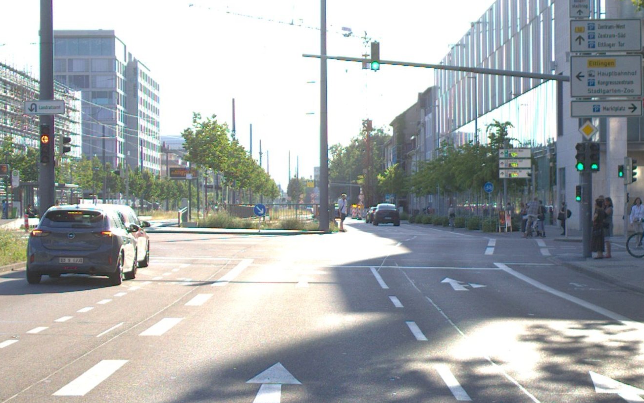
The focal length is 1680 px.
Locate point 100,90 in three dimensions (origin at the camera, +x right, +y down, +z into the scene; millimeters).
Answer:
(-6333, -3144, 48245)

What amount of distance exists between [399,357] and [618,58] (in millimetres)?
31718

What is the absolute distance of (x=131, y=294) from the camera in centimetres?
2760

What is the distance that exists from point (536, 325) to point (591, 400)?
8583 millimetres

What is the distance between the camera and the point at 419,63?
158ft

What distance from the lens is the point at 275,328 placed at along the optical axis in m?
20.9

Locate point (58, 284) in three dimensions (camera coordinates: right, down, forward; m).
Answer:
(-4.78, 1.50, 30.53)

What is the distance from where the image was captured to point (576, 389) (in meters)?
14.8

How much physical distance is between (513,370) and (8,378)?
16.0ft

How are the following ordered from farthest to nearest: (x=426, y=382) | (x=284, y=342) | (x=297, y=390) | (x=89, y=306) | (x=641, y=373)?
(x=89, y=306) > (x=284, y=342) > (x=641, y=373) > (x=426, y=382) > (x=297, y=390)

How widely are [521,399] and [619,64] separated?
35.0 metres

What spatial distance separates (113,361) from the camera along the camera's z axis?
53.5 ft

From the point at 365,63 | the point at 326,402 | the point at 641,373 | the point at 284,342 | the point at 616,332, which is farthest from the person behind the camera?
the point at 365,63

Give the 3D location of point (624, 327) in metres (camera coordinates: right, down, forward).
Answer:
(4.10, 1.69, 22.64)

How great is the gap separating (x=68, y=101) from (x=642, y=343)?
99.2 feet

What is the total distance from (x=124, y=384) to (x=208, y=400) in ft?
4.67

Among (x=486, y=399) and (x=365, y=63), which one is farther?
(x=365, y=63)

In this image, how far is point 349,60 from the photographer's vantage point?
4794 cm

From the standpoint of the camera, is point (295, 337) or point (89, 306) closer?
point (295, 337)

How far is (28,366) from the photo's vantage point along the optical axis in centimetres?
1570

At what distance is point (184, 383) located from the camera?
14504 mm

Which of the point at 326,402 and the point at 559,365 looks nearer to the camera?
the point at 326,402

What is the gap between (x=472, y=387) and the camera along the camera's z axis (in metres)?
14.6
